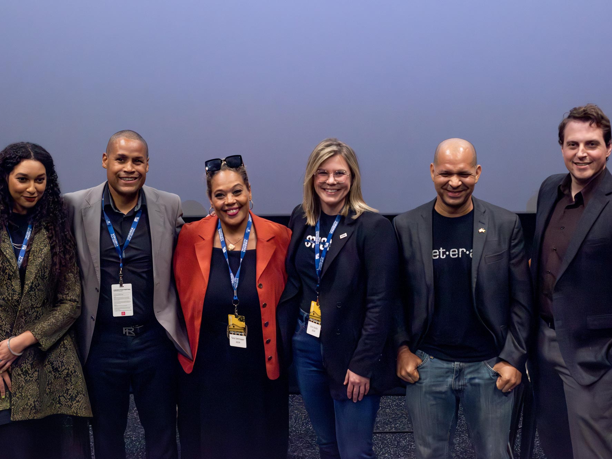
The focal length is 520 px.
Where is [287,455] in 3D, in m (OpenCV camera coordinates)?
(-0.10, 1.24, 2.85)

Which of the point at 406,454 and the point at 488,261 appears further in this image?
the point at 406,454

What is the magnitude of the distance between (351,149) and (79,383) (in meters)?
1.49

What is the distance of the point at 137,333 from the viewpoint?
7.23 feet

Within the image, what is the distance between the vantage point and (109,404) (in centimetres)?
222

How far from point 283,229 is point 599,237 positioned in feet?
4.12

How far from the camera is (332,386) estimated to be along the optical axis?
208 centimetres

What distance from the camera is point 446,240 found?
2.04 metres

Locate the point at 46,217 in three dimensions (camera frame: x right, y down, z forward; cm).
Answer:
(-108, -5, 216)

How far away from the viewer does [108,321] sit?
2187mm

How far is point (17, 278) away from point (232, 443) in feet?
3.66

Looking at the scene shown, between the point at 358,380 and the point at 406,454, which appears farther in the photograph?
the point at 406,454

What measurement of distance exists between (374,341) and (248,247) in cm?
65

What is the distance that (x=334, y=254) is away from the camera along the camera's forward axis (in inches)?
80.7

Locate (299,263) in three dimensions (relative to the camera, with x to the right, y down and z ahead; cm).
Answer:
(-3, 14, 214)

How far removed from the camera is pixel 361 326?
2.09m

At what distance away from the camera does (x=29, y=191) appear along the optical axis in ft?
6.79

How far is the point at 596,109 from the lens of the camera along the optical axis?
1.99 metres

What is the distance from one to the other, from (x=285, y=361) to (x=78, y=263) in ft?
3.23

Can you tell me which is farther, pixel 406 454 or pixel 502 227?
pixel 406 454

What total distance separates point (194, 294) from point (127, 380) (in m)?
0.48
